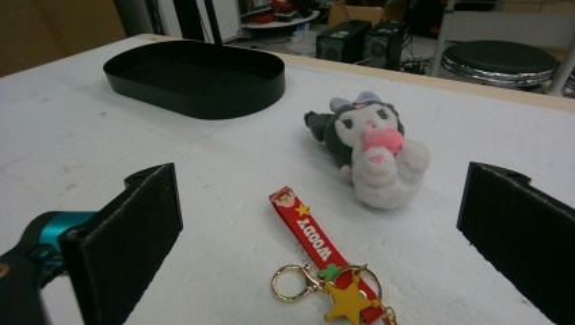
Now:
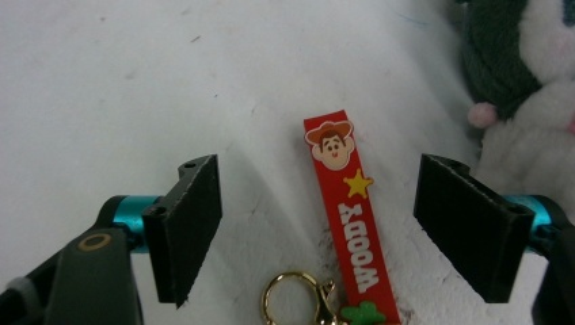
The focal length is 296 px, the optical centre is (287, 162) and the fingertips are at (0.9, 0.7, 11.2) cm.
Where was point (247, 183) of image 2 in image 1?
[248, 236]
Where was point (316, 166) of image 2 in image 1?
[280, 208]
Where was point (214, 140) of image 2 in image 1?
[225, 223]
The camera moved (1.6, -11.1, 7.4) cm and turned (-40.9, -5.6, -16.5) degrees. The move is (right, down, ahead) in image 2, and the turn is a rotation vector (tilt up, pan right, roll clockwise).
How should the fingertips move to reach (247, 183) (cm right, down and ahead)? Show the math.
In image 1: (248, 236)
Lens distortion: small
Corrected for the turn = (248, 236) rotated by (40.9, 5.6, 16.5) degrees = (288, 4)
Disparity in y = 4 − 183 = -179 px
Pixels from centre = 4 − 162 = -158 px
Depth = (focal length × move down − pixels from centre × move ahead) ÷ disparity = (296 × (-11.1) − (-158) × 7.4) ÷ (-179) = (-3285.6 − (-1169.2)) ÷ (-179) = -2116.4 ÷ (-179) = 11.8 cm
Right of the camera = (x − centre x) × depth ÷ focal length = (247 − 287) × 11.8 ÷ 296 = -1.6 cm
Down from the camera = (y − centre y) × depth ÷ focal length = (183 − 162) × 11.8 ÷ 296 = 0.8 cm
Offset = (right, down, depth) − fingertips = (-1.6, 0.8, 11.8) − (0.9, 0.7, 11.2) = (-2.5, 0.1, 0.6) cm
Would closing now pinch that exact spot? maybe
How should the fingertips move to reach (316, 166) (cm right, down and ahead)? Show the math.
In image 1: (280, 208)
Lens distortion: small
Corrected for the turn = (280, 208) rotated by (40.9, 5.6, 16.5) degrees = (331, -20)
Disparity in y = -20 − 166 = -186 px
Pixels from centre = -20 − 162 = -182 px
Depth = (focal length × move down − pixels from centre × move ahead) ÷ disparity = (296 × (-11.1) − (-182) × 7.4) ÷ (-186) = (-3285.6 − (-1346.8)) ÷ (-186) = -1938.8 ÷ (-186) = 10.4 cm
Right of the camera = (x − centre x) × depth ÷ focal length = (316 − 287) × 10.4 ÷ 296 = 1.0 cm
Down from the camera = (y − centre y) × depth ÷ focal length = (166 − 162) × 10.4 ÷ 296 = 0.1 cm
Offset = (right, down, depth) − fingertips = (1.0, 0.1, 10.4) − (0.9, 0.7, 11.2) = (0.1, -0.6, -0.8) cm
Would closing now pinch that exact spot? yes
